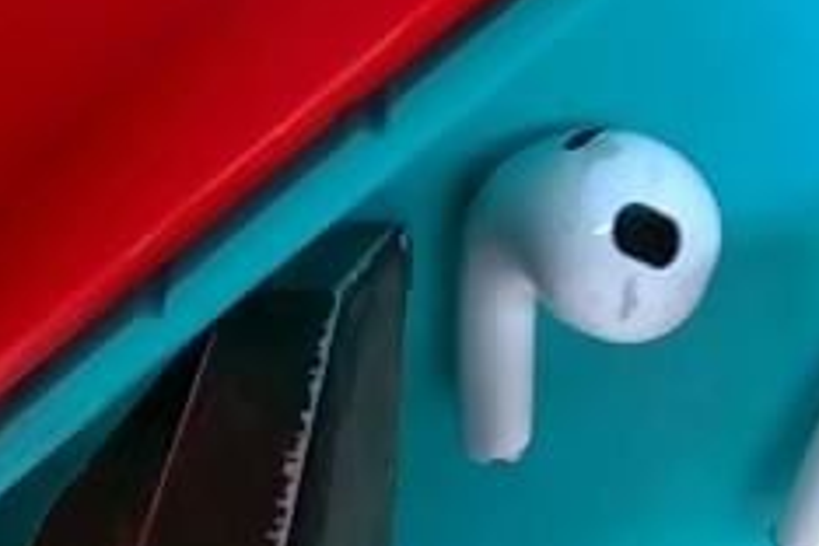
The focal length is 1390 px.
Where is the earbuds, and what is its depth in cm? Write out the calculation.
Pixel: (589, 243)
Opposite edges: (484, 190), (608, 342)
Size in pixels = sqrt((608 - 484)^2 + (342 - 190)^2) = 196 px
Physical size ≈ 1.4 cm
Distance from the camera = focal length * physical size / size in pixels = 1390 * 1.4 / 196 = 9.9 cm
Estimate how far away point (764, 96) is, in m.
0.10
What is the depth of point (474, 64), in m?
0.07
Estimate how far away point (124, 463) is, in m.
0.07
